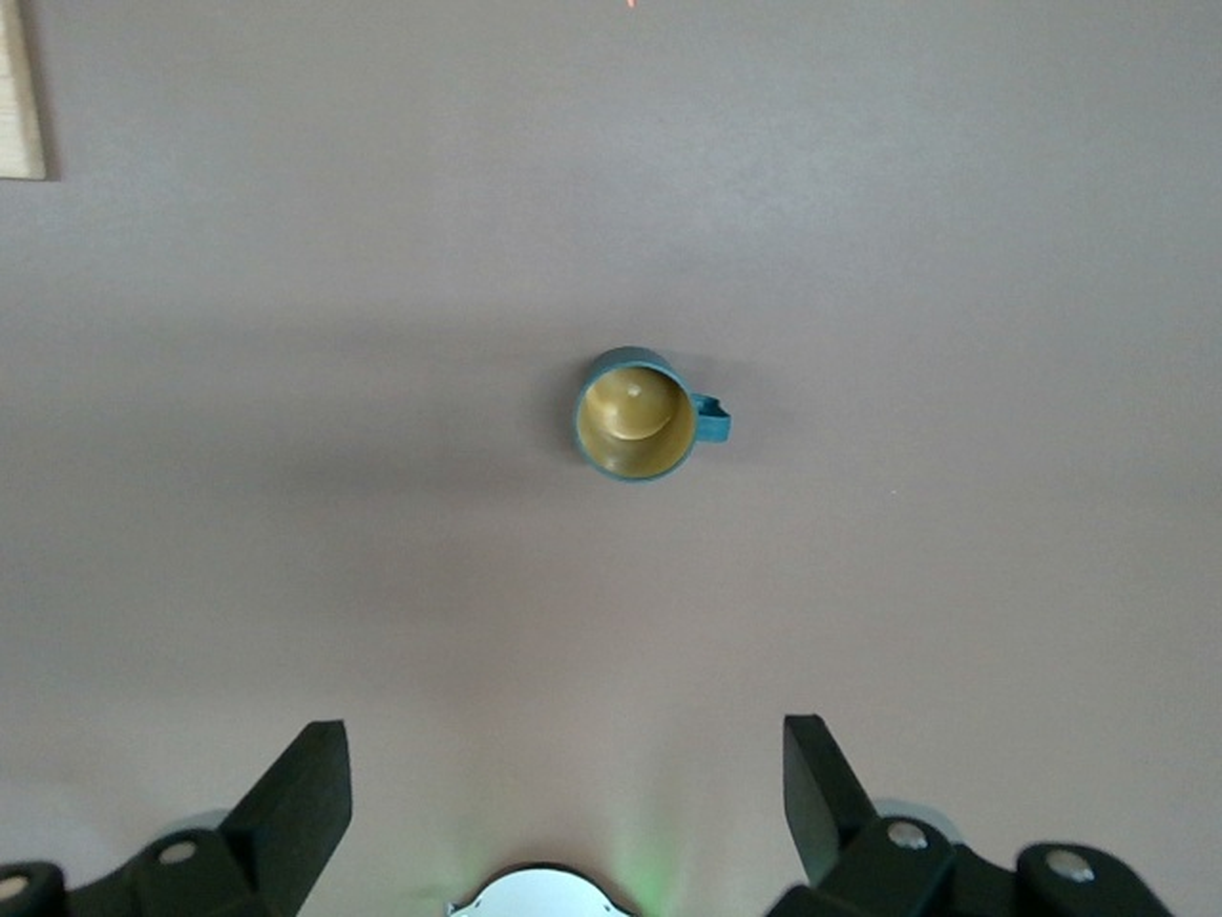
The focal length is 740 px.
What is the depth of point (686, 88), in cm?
51.4
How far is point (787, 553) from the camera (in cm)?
61.4
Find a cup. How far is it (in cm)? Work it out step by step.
Location: (638, 419)
Edge pixels: (604, 472), (679, 376)
Span in the image = √((679 - 604)² + (472 - 376)²) = 122 px
Actual span ≈ 9.3 cm
Distance = focal length × actual span / span in the image = 740 × 9.3 / 122 = 56.4 cm
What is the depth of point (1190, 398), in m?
0.573
